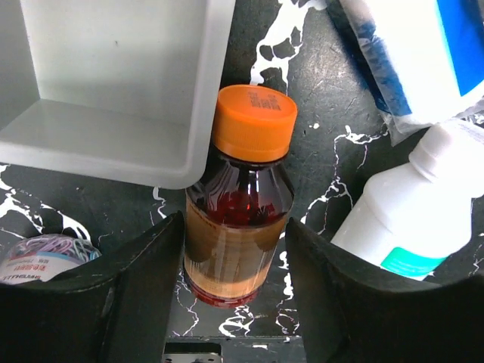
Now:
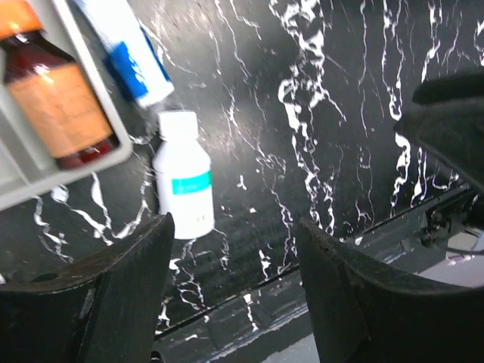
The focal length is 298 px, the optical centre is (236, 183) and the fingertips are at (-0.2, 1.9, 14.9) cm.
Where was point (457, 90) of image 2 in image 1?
out of view
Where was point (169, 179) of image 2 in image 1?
[390, 244]
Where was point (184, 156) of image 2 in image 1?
[435, 221]
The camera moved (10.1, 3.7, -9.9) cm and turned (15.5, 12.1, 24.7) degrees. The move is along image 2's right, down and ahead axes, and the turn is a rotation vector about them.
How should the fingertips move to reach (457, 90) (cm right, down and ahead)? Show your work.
In image 1: out of view, so can't triangulate
Estimated depth ≈ 18.0 cm
Right of the camera ≈ 13.6 cm
Down from the camera ≈ -5.7 cm
From the fingertips = (right, down, depth) − fingertips = (13.6, -5.7, 18.0) − (-0.2, 1.9, 14.9) = (13.8, -7.6, 3.1) cm
Between the fingers? no
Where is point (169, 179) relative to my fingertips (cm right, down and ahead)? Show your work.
In image 1: (390, 244)
Lens distortion: small
With the camera's turn undone = (390, 244) rotated by (-15.5, -12.1, -24.7) degrees = (353, 265)
Disparity in x = 353 − 169 = 184 px
Pixels from centre = 353 − 236 = 117 px
Depth = (focal length × move right − pixels from centre × move ahead) ÷ disparity = (298 × 10.1 − 117 × (-9.9)) ÷ 184 = (3009.8 − (-1158.3)) ÷ 184 = 4168.1 ÷ 184 = 22.7 cm
Right of the camera = (x − centre x) × depth ÷ focal length = (169 − 236) × 22.7 ÷ 298 = -5.1 cm
Down from the camera = (y − centre y) × depth ÷ focal length = (179 − 183) × 22.7 ÷ 298 = -0.3 cm
From the fingertips = (right, down, depth) − fingertips = (-5.1, -0.3, 22.7) − (-0.2, 1.9, 14.9) = (-4.9, -2.2, 7.8) cm
Between the fingers? no
